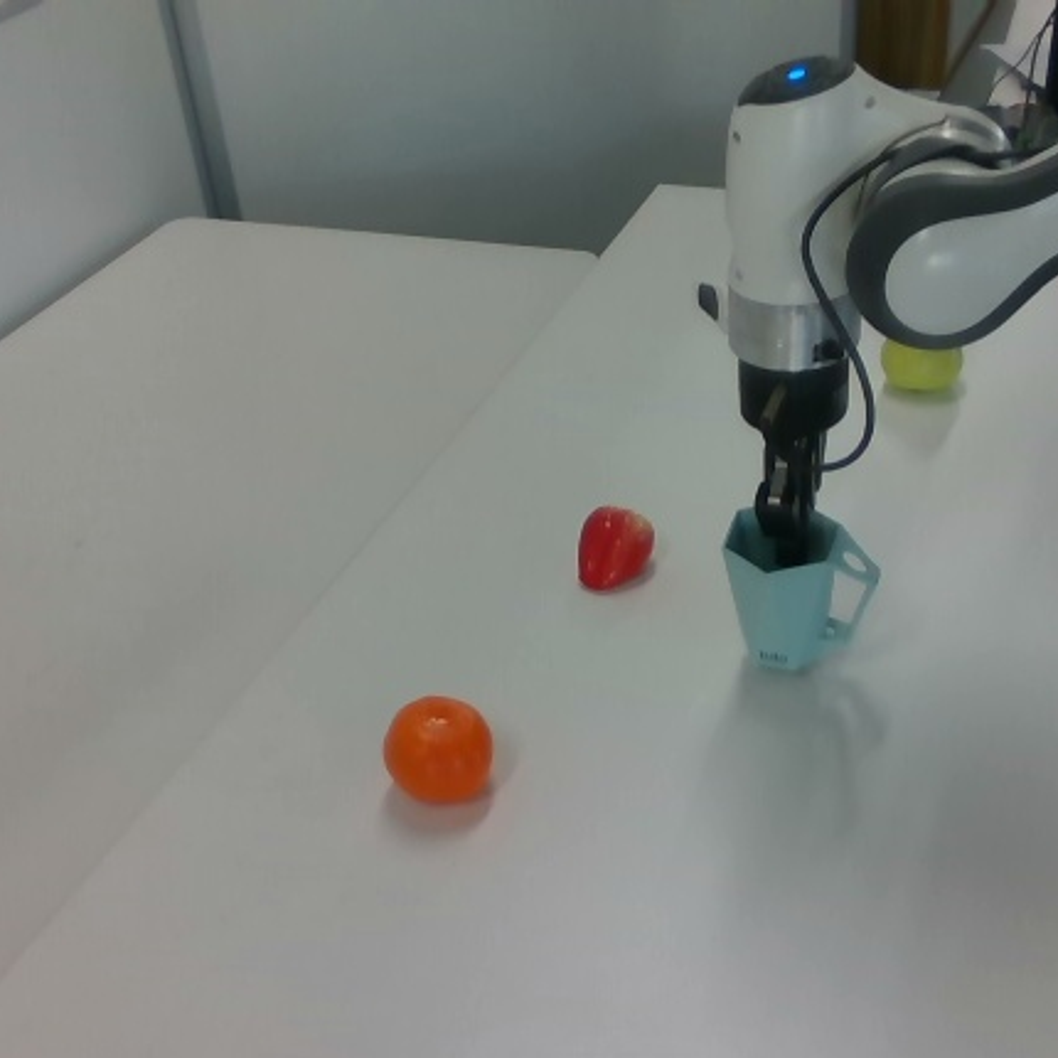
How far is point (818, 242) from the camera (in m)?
0.917
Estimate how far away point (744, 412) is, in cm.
102.3
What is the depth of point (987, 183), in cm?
81.5
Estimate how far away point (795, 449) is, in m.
1.015
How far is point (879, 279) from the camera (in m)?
0.837
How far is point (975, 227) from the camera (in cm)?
81.1
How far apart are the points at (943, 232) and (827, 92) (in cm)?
12.4
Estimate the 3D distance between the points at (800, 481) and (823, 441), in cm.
3.6
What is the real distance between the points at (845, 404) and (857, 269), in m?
0.173
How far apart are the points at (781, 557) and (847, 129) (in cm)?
32.4
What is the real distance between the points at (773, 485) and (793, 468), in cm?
1.8
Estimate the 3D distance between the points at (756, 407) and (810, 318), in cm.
8.2
